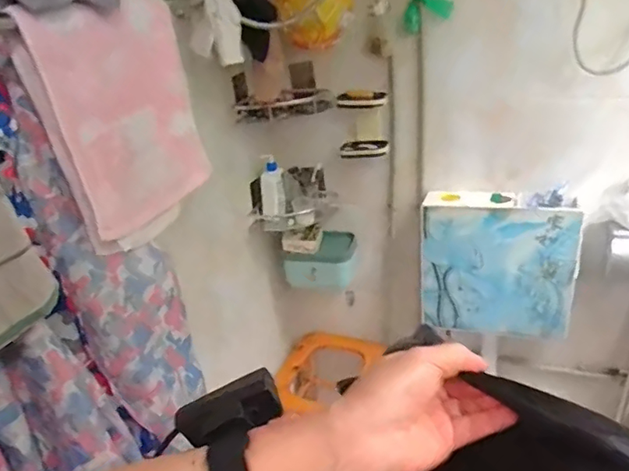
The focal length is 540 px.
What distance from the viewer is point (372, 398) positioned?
32.5 cm

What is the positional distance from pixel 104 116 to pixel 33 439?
1.439ft

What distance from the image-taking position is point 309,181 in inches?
57.99

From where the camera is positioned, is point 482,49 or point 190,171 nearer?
point 190,171

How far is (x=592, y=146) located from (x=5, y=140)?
1157 mm

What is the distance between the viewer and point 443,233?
4.640 ft

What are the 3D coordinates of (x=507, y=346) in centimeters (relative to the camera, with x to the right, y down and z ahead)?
(60.1, 34.7, 166.8)

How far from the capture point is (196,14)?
1.00 m

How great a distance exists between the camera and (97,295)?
0.77m

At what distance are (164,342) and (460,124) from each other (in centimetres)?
86.6

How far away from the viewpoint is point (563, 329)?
1425mm

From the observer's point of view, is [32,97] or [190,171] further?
[190,171]

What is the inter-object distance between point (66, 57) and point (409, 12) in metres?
0.79

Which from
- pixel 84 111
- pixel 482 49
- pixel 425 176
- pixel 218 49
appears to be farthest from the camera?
pixel 425 176

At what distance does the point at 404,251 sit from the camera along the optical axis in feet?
5.16

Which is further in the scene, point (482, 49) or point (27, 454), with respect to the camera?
point (482, 49)

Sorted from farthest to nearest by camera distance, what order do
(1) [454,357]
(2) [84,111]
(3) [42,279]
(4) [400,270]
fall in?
1. (4) [400,270]
2. (2) [84,111]
3. (3) [42,279]
4. (1) [454,357]

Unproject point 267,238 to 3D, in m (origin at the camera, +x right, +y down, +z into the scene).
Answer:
(-0.131, 0.011, 1.522)

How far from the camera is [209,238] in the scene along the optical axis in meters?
1.46

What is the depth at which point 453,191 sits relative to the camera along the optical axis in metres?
1.39

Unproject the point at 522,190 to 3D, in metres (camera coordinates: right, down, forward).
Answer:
(0.505, -0.107, 1.322)

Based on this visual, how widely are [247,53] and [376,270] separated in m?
0.75

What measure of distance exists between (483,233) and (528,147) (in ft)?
0.76
